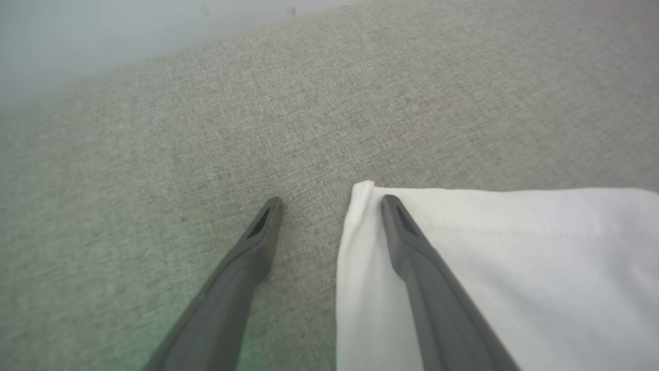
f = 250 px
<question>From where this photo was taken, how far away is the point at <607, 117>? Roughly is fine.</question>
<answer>I'd estimate 4 inches.</answer>
